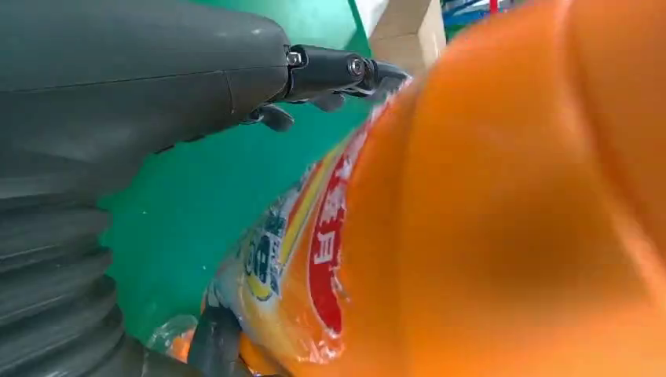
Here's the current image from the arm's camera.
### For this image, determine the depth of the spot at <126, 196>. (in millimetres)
about 320 mm

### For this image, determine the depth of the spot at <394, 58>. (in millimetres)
about 772 mm

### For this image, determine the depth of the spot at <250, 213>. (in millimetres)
about 472 mm

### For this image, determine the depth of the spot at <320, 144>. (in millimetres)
about 614 mm

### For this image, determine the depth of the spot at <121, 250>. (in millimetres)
about 319 mm

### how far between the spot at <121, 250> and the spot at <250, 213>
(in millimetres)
about 177 mm

